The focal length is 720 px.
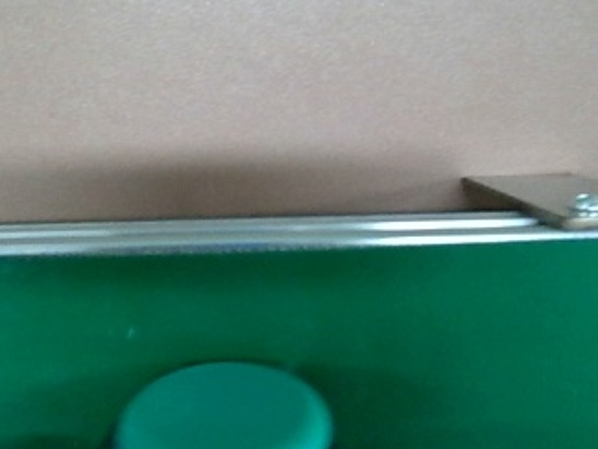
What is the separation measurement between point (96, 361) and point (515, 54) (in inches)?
5.66

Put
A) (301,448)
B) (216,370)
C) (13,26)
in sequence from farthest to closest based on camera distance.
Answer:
1. (13,26)
2. (216,370)
3. (301,448)

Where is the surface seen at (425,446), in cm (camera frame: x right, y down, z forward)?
(2.7, 4.8, 15.5)

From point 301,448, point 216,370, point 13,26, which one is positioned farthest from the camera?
point 13,26

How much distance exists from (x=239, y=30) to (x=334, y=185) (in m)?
0.05

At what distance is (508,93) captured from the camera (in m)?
0.21

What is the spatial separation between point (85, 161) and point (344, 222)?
91 millimetres

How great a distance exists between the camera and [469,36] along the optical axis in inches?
8.12

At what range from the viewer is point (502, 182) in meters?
0.21

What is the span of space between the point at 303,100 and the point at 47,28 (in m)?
0.08

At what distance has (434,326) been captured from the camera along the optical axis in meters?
0.15

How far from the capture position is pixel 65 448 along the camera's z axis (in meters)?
0.15

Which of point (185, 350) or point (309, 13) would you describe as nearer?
point (185, 350)

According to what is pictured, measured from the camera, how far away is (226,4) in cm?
20.1

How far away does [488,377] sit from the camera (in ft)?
0.50

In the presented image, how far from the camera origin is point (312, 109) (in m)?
0.21

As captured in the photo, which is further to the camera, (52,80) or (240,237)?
(52,80)

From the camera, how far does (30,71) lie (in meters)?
0.20

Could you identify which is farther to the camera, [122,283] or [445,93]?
[445,93]

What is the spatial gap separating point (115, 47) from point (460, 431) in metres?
0.14

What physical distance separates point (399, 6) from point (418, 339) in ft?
0.33

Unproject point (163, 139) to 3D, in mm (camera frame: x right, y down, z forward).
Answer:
(-40, -25, 208)

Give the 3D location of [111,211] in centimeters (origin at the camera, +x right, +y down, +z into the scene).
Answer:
(-5.6, -0.4, 21.2)
